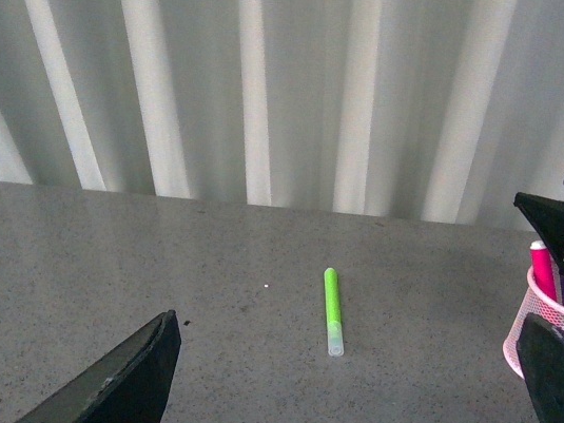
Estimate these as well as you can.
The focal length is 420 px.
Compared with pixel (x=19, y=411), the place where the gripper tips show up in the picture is higher.
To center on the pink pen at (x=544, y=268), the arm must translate right.
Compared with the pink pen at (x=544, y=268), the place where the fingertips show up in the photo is lower.
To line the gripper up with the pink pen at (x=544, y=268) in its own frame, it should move 20.3 centimetres right and 13.8 centimetres down.
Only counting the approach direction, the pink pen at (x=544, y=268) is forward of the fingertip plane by 23.3 centimetres.
